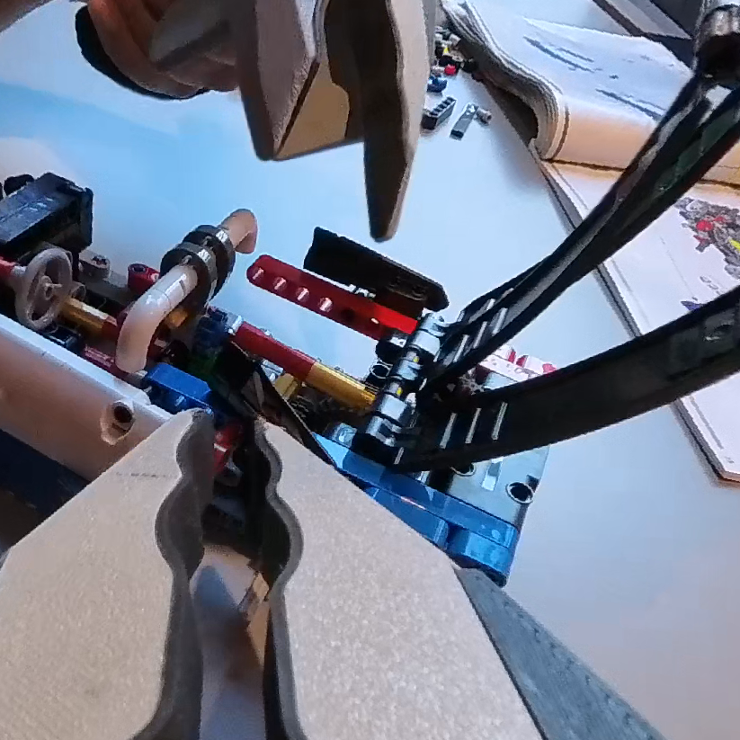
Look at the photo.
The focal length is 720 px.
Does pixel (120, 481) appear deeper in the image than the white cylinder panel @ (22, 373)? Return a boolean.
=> false
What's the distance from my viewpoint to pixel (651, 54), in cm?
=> It's about 69.1 cm away.
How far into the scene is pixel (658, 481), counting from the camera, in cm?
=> 29.2 cm.
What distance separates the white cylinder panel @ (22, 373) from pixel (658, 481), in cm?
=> It's about 23.0 cm.
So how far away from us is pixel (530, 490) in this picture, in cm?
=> That's 19.7 cm.
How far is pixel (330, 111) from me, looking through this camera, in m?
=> It's roughly 0.260 m from the lens.
